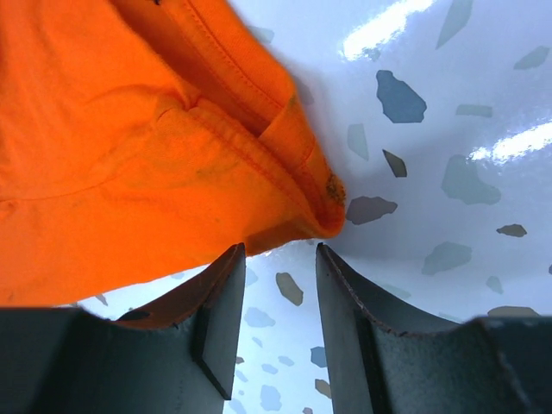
State whether the orange cloth at 159,147 appears left or right of the gripper.
left
if the hand moves 1 centimetre straight ahead, does it still fall short of the orange cloth at 159,147
(Y/N)
Y
